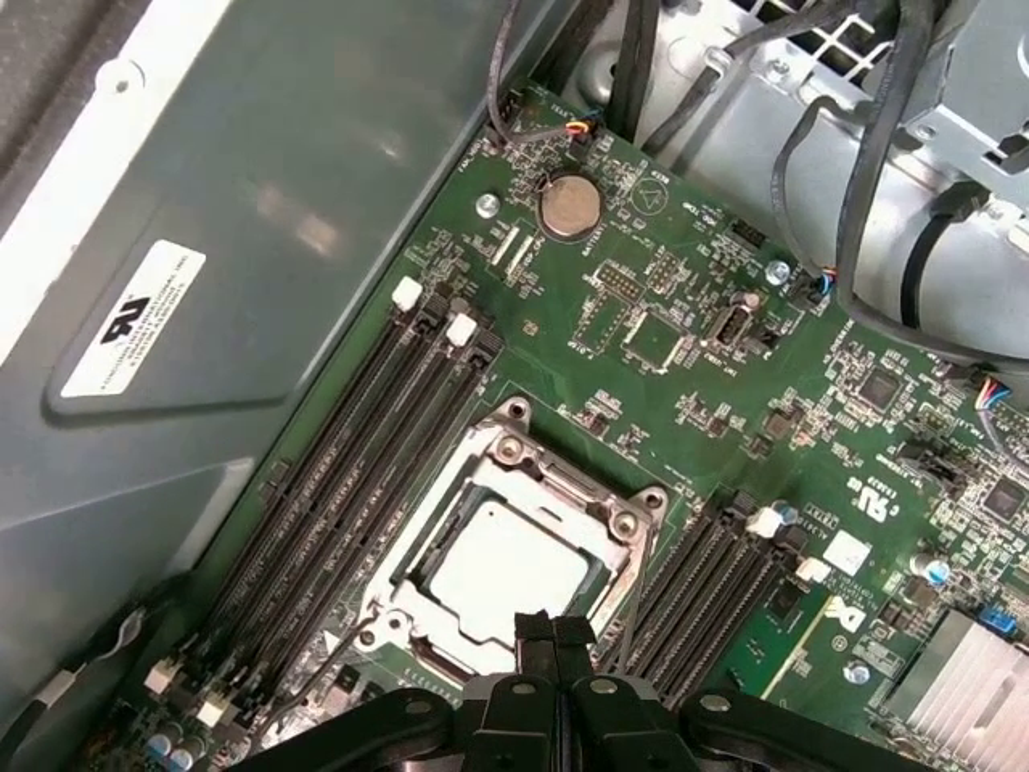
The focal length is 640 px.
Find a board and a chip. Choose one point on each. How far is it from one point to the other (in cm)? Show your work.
Board: pixel (602, 317), depth ≈ 21.6 cm
Chip: pixel (1005, 499), depth ≈ 21.7 cm
Offset in the image plane ≈ 15.3 cm
Depth offset = 21.7 − 21.6 = 0.1 cm
Total distance = √(offset in the image plane² + depth offset²) = √(15.3² + 0.1²) = 15.3 cm
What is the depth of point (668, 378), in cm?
21.7
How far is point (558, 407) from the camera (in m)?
0.217
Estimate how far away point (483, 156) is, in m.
0.215
